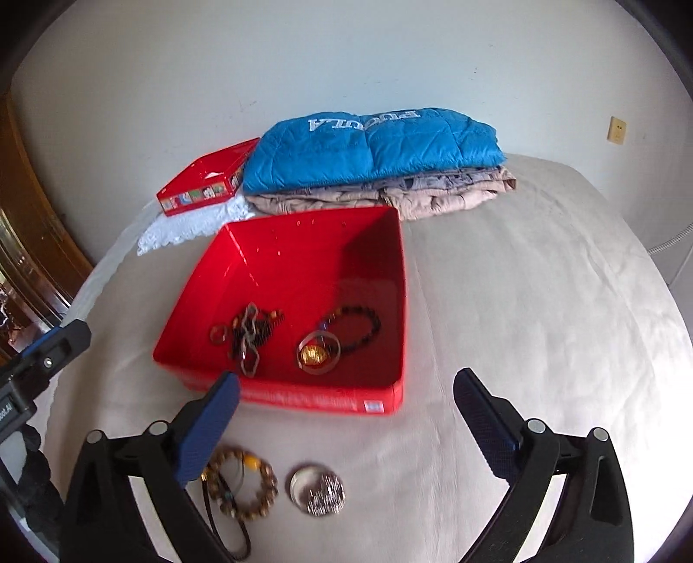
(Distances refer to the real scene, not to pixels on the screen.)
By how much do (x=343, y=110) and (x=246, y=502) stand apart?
2.480 ft

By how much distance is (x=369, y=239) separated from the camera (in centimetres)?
35.1

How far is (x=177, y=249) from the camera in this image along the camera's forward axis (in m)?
0.461

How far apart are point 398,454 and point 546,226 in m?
0.415

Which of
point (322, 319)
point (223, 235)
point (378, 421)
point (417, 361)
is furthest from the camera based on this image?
point (223, 235)

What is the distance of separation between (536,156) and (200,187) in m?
0.880

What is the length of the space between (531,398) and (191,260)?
1.776 ft

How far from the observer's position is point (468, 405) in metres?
0.087

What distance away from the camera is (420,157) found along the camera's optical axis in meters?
0.360

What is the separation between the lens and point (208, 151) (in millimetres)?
639

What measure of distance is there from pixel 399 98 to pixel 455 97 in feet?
0.471

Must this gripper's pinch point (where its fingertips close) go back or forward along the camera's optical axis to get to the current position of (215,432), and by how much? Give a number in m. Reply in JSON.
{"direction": "back", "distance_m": 0.052}

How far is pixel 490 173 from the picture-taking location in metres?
0.381

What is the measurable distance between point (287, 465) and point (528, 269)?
36.7 centimetres

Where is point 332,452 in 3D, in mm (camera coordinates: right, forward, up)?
(-12, 205, -139)

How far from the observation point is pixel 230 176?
0.483 meters

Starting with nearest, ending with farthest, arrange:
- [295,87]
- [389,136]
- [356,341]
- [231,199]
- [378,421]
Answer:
1. [378,421]
2. [356,341]
3. [389,136]
4. [231,199]
5. [295,87]

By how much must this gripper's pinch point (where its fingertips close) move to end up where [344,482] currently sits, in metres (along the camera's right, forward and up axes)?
(-0.003, 0.057, -0.123)

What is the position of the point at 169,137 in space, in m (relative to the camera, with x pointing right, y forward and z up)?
(-0.557, 0.589, 0.496)

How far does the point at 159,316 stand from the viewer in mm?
346

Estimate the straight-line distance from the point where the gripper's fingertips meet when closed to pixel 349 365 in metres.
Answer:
0.133

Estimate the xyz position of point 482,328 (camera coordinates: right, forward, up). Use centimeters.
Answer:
(14.6, 25.8, -3.7)

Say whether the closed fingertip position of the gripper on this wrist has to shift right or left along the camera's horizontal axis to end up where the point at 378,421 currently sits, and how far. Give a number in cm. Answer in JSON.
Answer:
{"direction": "right", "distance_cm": 2.7}

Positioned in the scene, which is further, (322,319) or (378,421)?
(322,319)

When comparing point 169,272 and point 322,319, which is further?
point 169,272

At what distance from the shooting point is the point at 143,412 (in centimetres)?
24.2
